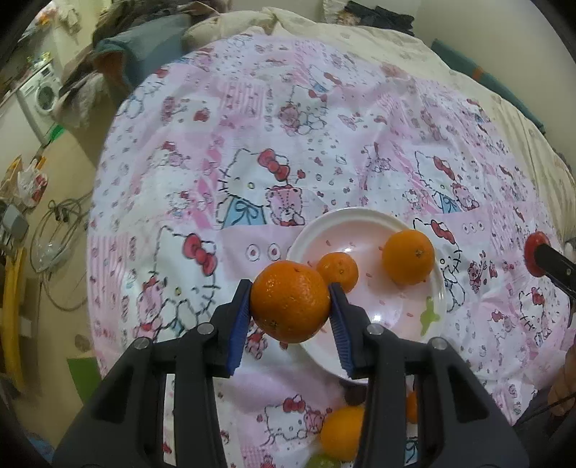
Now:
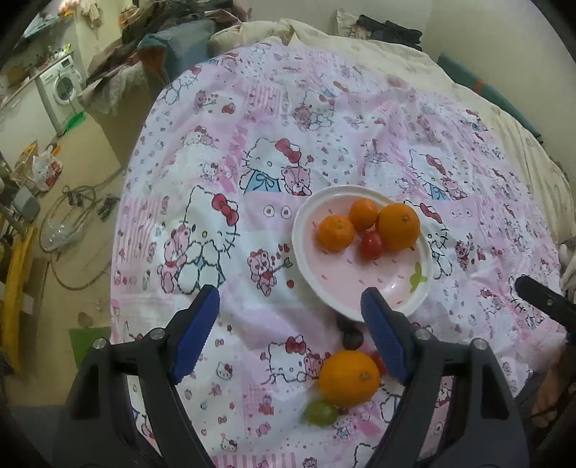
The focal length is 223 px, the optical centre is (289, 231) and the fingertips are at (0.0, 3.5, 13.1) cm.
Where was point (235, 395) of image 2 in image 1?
[235, 457]
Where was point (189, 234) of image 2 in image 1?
[162, 290]
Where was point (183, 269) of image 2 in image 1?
[159, 334]
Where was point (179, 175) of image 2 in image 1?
[145, 210]
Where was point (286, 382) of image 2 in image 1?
[286, 440]
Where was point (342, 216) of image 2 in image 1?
[343, 254]
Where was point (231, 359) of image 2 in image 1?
[226, 426]
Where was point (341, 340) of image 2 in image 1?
[342, 395]
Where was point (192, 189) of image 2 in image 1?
[159, 230]
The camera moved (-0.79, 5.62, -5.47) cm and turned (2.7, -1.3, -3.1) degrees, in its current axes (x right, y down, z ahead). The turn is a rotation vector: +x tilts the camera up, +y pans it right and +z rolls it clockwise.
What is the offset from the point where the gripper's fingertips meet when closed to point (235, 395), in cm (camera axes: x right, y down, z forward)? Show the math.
In image 1: (235, 457)
Lens distortion: too large to triangulate
Estimated depth ≈ 16.7 cm
Right of the camera ≈ -5.2 cm
Down from the camera ≈ 15.8 cm
Offset = (right, down, depth) − fingertips = (-5.2, 15.8, 16.7) − (0.0, 3.5, 13.1) = (-5.2, 12.3, 3.6) cm
Between the fingers? no
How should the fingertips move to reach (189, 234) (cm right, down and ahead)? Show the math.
In image 1: (162, 290)
Lens distortion: too large to triangulate
Estimated depth ≈ 24.4 cm
Right of the camera ≈ -11.7 cm
Down from the camera ≈ 0.4 cm
Offset = (right, down, depth) − fingertips = (-11.7, 0.4, 24.4) − (0.0, 3.5, 13.1) = (-11.7, -3.1, 11.3) cm
Between the fingers? no
